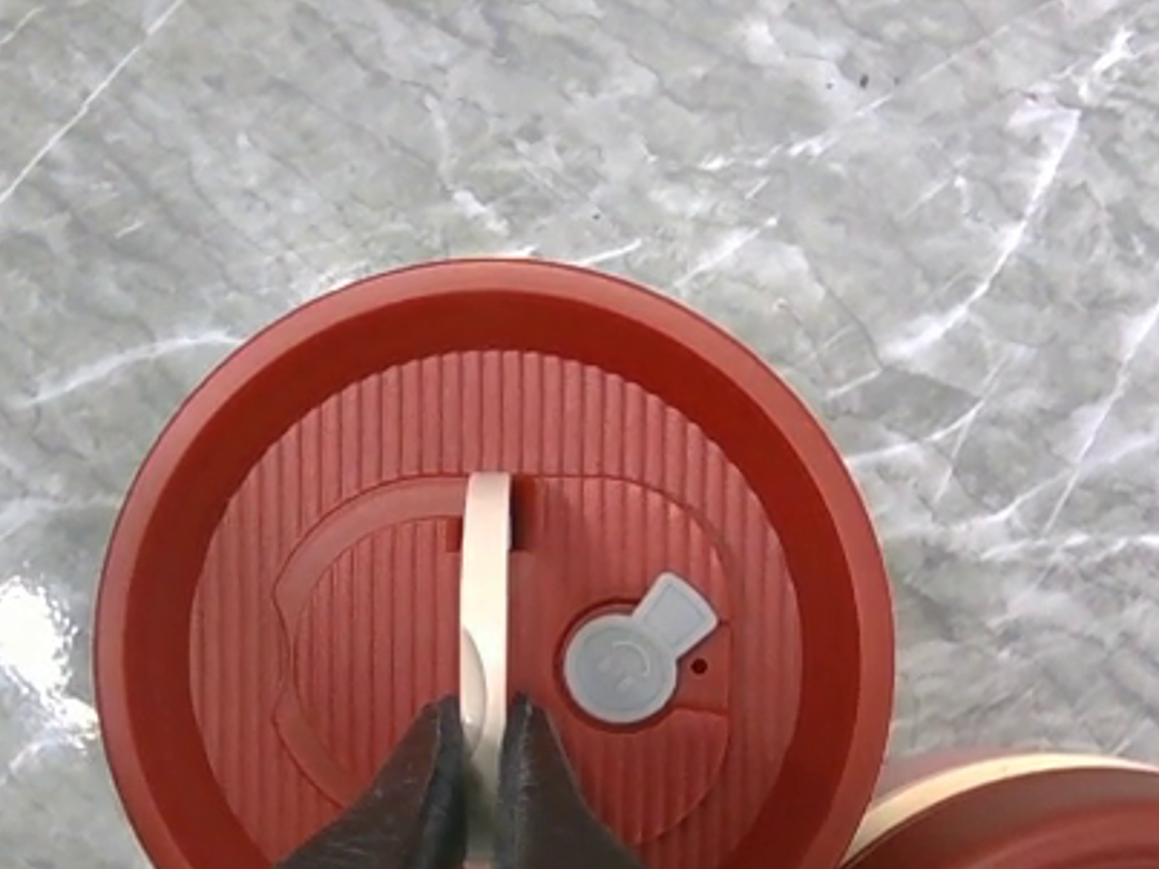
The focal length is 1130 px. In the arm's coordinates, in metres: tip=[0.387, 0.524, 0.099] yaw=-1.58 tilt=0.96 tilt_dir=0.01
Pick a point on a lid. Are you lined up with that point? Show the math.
Lid: pixel (277, 617)
Where the gripper would land, going straight down: (516, 713)
Error right in the picture ~ -0.032 m
Error up in the picture ~ 0.016 m
Picture right, in the arm's axes = (cos(yaw), sin(yaw)) = (cos(-1.58), sin(-1.58)) = (-0.009, -1.000)
Picture up, in the arm's axes = (-sin(yaw), cos(yaw)) = (1.000, -0.009)
Move = error right * picture right + error up * picture up = -0.032 * (-0.009, -1.000) + 0.016 * (1.000, -0.009) = (0.016, 0.032) m
Target = tip + move = (0.387, 0.524) + (0.016, 0.032) = (0.403, 0.556) m
Distance to move = sqrt(0.016**2 + 0.032**2) = 0.036 m
Lined up (within 0.02 m)? 0.036 >= 0.02, so no
